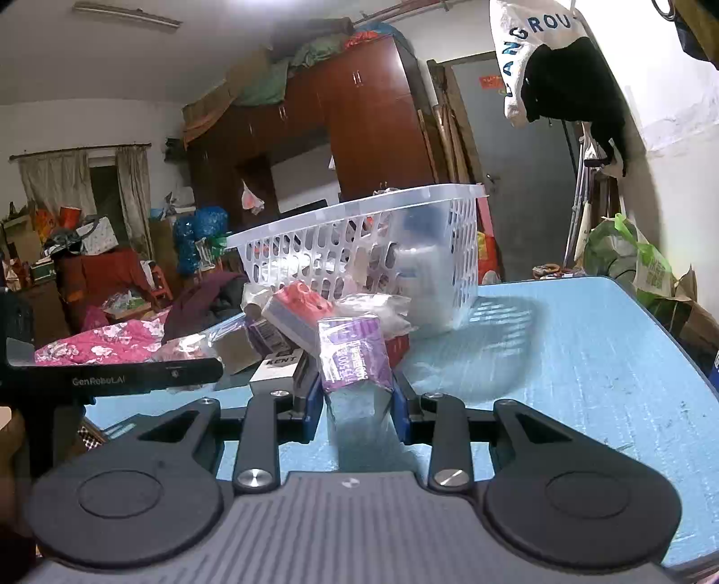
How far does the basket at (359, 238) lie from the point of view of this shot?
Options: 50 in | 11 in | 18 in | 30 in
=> 11 in
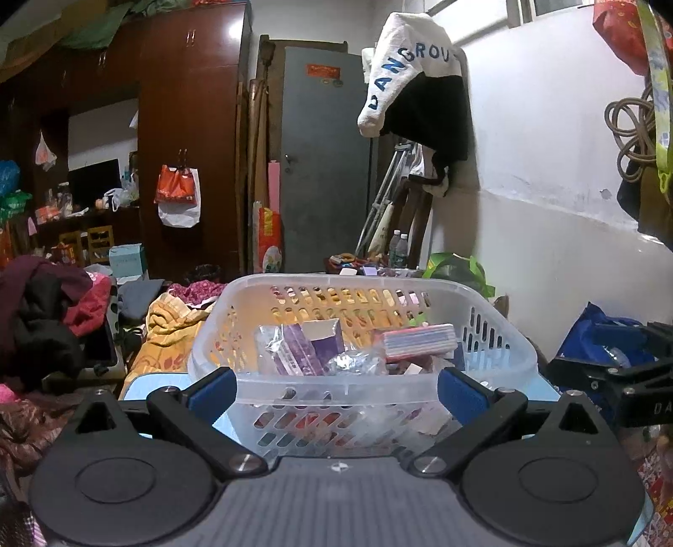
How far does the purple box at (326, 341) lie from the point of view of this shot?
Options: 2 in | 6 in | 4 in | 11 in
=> 11 in
